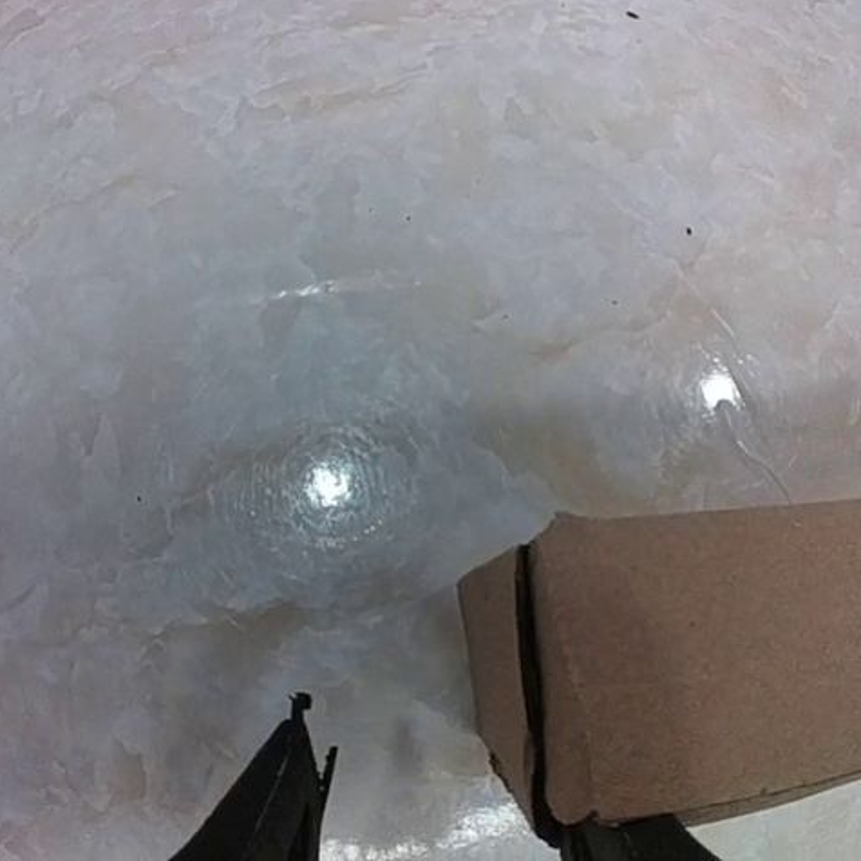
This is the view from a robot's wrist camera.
How close are the fingertips to the cardboard at [758, 657], distance-wise? Measure in cm. Answer: 5.2
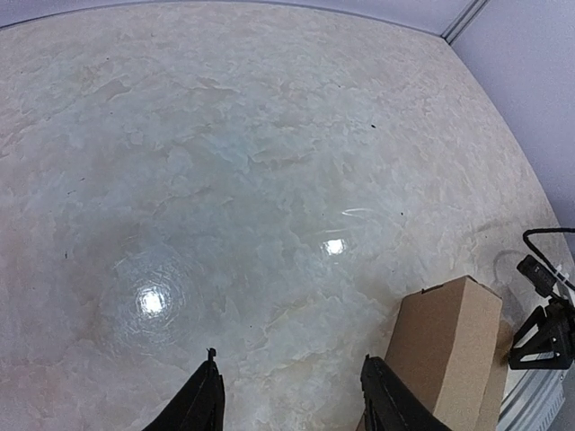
How close are the fingertips to the box at [442, 352], distance-wise? Measure in cm. Answer: 16.7
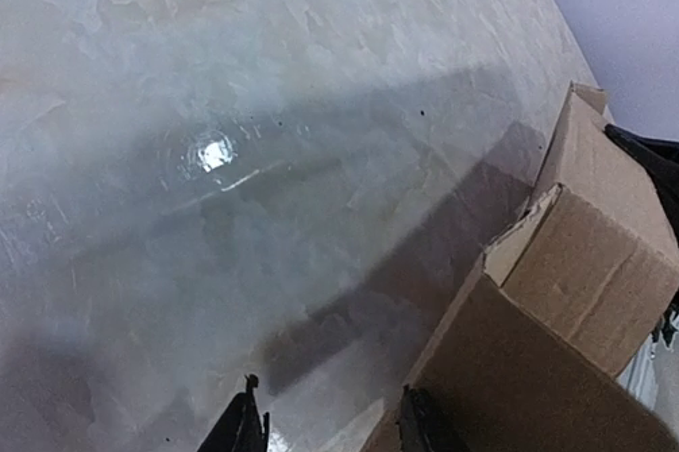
How close are the fingertips to the box at [559, 301], distance-wise? Measure in cm. Answer: 5.6
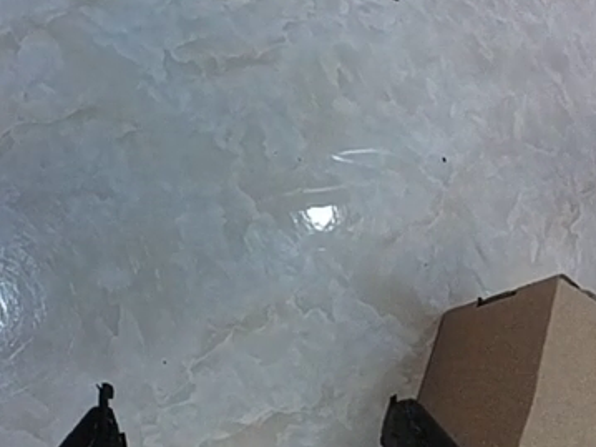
How close are the fingertips to the box at [523, 361], distance-wise? Measure in cm. Answer: 17.9
